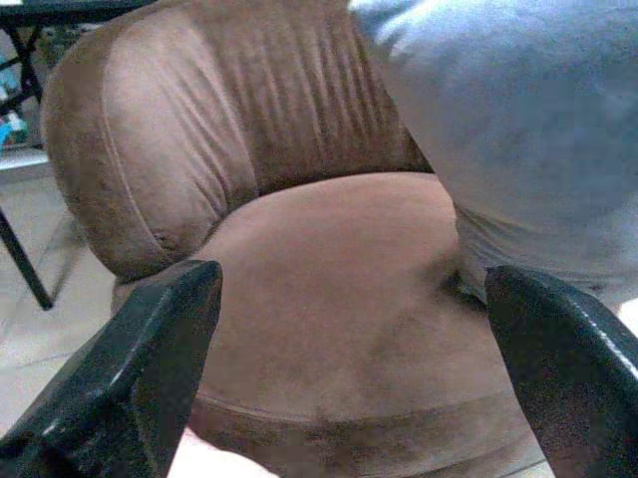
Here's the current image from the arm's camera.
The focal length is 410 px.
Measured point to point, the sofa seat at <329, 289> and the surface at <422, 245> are 14.5 cm apart.
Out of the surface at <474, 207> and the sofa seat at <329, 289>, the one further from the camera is the sofa seat at <329, 289>.
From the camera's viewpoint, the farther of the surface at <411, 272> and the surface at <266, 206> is the surface at <266, 206>.
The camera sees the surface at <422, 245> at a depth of 53.4 cm.
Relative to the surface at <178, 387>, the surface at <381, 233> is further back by 48.5 cm.
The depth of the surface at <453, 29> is 22.9 cm.
